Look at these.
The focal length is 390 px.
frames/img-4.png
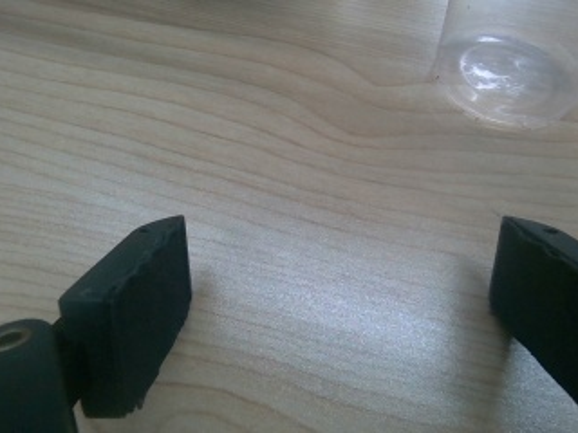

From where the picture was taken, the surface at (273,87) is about 14.1 cm away.
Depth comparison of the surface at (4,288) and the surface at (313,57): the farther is the surface at (313,57).
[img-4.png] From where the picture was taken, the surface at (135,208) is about 12.0 cm away.
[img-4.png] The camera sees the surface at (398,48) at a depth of 14.8 cm.
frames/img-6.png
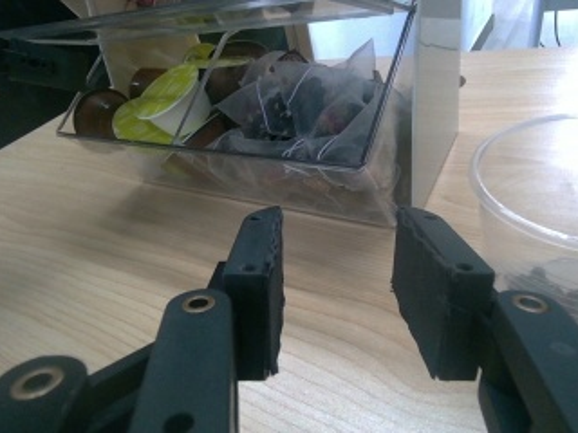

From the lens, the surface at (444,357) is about 7.7 cm away.
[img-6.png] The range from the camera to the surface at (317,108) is 25.1 cm.
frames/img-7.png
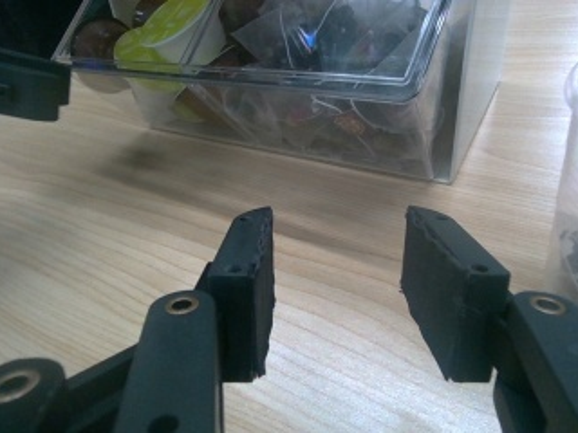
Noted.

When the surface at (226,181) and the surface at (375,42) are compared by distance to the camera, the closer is the surface at (375,42).
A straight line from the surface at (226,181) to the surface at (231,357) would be 19.9 cm long.
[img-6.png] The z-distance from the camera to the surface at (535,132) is 14.1 cm.
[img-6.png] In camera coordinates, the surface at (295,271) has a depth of 24.3 cm.
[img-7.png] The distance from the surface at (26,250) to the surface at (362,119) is 23.0 cm.
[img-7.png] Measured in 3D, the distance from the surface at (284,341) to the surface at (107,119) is 30.9 cm.
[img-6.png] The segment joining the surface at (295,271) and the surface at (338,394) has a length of 8.2 cm.
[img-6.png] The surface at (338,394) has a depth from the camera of 17.9 cm.
